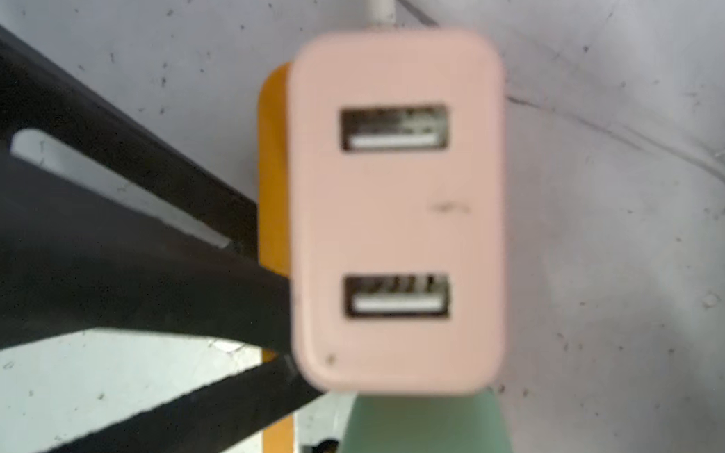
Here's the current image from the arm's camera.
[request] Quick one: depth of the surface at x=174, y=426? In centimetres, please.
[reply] around 8.3 centimetres
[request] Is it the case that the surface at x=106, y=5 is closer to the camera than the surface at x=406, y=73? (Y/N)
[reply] N
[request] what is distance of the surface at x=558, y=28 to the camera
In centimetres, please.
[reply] around 12.0 centimetres
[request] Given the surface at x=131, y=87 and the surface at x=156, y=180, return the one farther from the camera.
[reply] the surface at x=131, y=87
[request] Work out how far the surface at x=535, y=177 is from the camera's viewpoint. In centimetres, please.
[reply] around 12.2 centimetres
